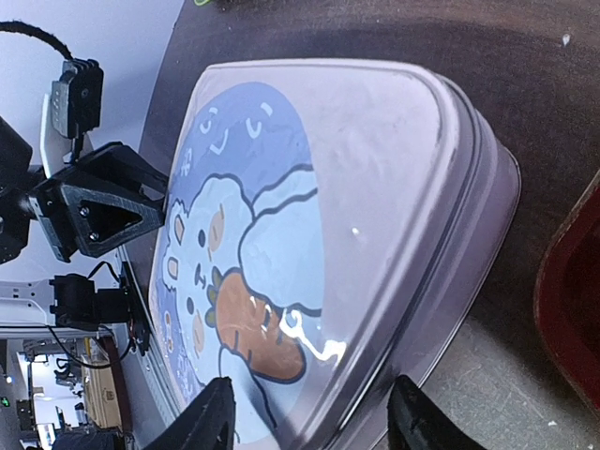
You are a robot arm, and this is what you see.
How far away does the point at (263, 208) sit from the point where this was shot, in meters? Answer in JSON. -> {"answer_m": 0.109}
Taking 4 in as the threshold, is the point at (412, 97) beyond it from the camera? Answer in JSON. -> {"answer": false}
